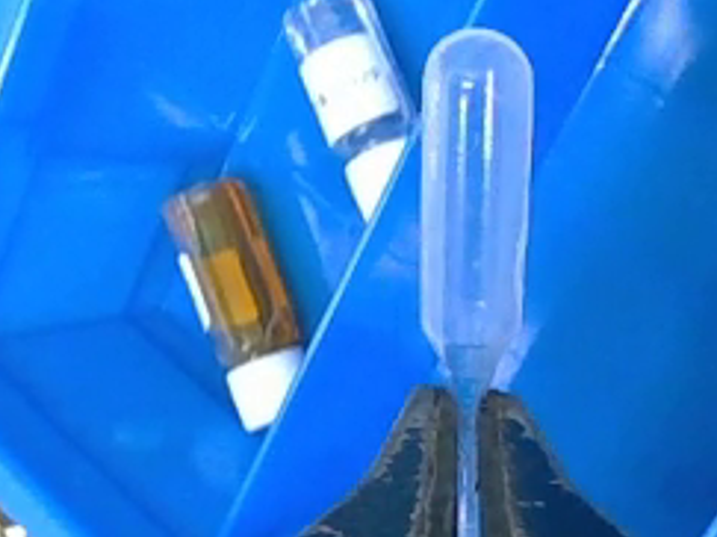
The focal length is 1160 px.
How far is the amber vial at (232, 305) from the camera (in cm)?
28.7
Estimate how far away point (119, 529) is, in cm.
24.2
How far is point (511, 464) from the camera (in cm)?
11.5
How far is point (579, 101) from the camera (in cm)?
25.9
